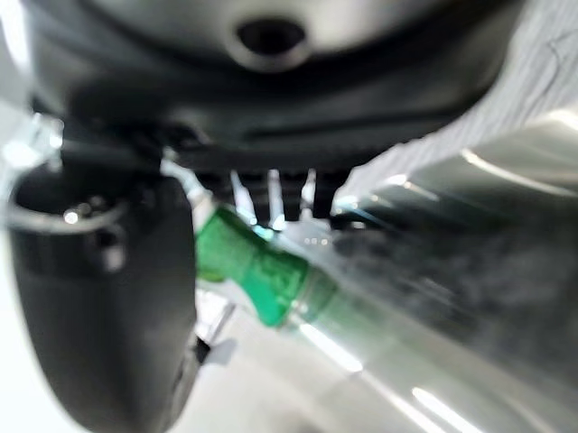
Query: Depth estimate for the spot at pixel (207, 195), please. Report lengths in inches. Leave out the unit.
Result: 4.4
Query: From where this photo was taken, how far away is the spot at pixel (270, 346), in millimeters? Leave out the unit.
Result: 231
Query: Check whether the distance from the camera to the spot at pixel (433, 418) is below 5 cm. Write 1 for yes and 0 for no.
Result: 0
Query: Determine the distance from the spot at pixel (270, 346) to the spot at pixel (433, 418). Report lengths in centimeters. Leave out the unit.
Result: 14.1
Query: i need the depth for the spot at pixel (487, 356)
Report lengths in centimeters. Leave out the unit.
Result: 9.4
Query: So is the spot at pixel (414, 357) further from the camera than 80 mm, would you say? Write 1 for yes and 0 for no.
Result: 1
